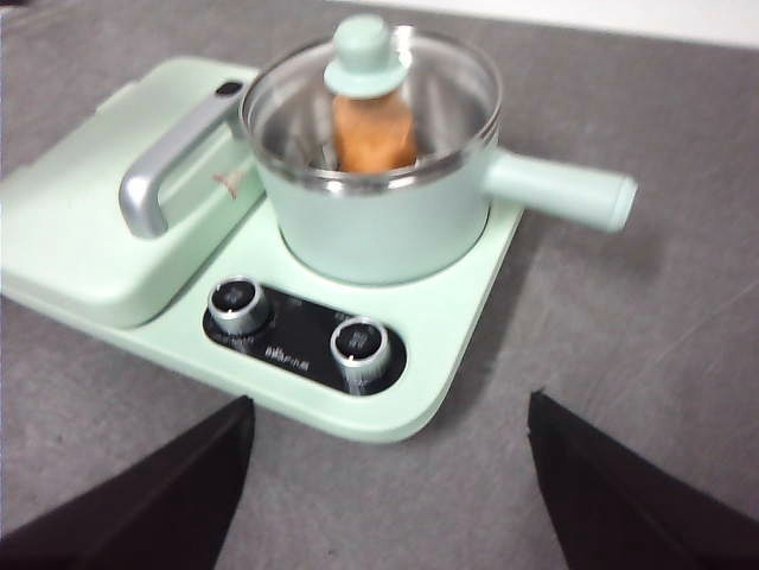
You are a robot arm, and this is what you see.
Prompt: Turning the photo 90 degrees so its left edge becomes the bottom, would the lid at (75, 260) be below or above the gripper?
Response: below

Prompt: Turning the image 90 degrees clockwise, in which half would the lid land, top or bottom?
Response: top

